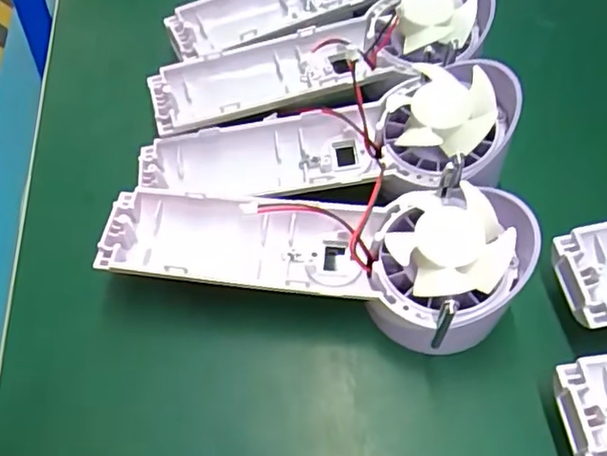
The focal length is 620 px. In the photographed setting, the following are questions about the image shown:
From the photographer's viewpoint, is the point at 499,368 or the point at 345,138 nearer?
the point at 499,368

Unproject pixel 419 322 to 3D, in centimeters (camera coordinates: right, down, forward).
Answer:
(4.6, 3.7, 24.1)

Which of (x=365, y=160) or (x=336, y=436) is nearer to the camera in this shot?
(x=336, y=436)

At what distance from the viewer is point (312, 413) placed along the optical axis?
0.834 feet

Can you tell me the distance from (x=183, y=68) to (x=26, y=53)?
106.4 cm

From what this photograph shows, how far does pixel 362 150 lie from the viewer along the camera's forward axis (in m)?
0.294

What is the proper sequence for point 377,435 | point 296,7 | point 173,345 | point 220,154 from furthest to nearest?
point 296,7, point 220,154, point 173,345, point 377,435

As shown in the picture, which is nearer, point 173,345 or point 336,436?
point 336,436

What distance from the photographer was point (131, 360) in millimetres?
275

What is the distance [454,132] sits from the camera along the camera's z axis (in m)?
0.268

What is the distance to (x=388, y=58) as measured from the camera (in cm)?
31.3

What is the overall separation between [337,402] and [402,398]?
0.088 feet

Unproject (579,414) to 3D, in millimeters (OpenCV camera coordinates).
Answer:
(100, 68, 224)

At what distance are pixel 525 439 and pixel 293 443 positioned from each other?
0.299ft

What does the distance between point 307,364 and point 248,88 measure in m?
0.149

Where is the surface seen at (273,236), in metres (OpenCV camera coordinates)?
(-0.013, 0.004, 0.275)

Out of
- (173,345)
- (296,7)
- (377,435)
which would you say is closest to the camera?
(377,435)

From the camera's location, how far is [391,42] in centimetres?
32.4

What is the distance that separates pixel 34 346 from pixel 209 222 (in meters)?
0.097

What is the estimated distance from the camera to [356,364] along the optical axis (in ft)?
0.855

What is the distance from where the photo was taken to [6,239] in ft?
4.748

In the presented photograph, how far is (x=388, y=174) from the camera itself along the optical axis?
0.909ft

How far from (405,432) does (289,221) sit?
0.330ft
